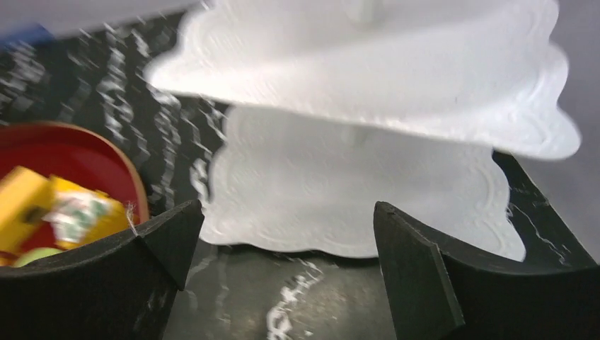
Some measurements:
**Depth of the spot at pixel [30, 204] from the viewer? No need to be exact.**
26 centimetres.

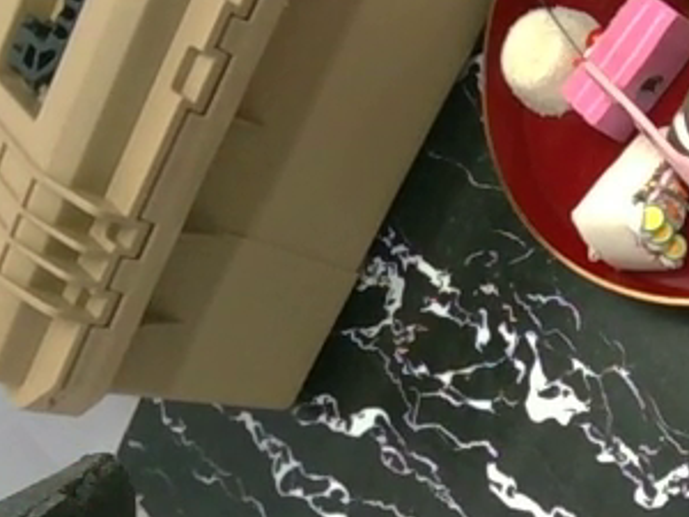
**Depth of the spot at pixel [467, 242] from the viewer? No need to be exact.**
58 centimetres.

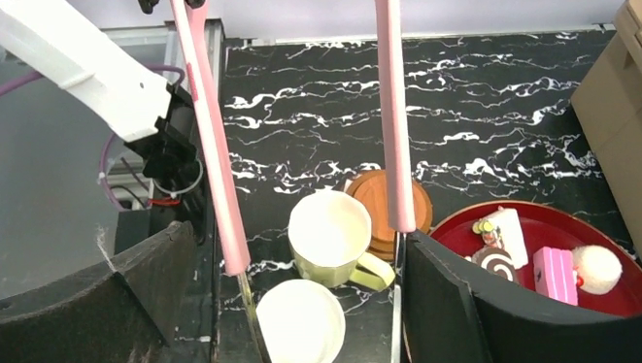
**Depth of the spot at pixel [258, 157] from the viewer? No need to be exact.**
59 centimetres.

